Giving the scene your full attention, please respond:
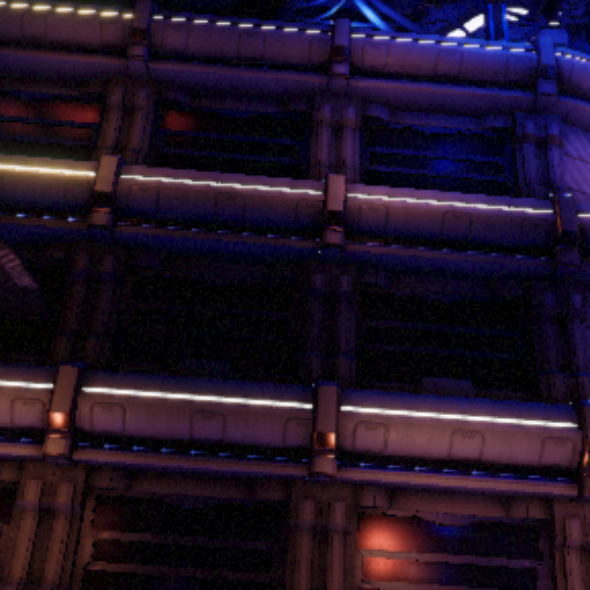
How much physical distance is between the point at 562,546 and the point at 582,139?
9995 millimetres

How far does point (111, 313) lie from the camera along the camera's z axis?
13621mm

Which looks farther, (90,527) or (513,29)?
(513,29)

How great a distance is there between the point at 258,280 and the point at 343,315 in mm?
2075

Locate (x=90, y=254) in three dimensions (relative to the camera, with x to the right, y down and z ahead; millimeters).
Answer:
(-4378, -863, 13987)

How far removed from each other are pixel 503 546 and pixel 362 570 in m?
2.80

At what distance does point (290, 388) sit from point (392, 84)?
8087 mm

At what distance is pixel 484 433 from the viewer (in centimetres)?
1207

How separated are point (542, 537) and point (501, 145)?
9.32 metres

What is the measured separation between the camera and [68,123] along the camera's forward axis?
15884 millimetres

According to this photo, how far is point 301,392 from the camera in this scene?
483 inches

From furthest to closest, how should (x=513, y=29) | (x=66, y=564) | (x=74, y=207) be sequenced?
(x=513, y=29), (x=74, y=207), (x=66, y=564)

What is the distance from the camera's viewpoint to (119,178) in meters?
13.9

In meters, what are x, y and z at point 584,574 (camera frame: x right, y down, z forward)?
(5.38, 5.20, 12.06)

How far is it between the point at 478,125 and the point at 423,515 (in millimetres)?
9649

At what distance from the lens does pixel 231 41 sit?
15.8m

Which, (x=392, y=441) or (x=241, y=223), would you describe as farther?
(x=241, y=223)

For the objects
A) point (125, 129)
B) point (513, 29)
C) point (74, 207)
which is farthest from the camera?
point (513, 29)

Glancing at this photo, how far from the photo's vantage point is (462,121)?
16.6 metres

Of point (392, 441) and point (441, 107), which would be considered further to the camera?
point (441, 107)

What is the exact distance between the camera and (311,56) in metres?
15.9

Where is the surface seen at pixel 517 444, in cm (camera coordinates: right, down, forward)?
(412, 277, 1209)

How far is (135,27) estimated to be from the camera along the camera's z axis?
1555cm
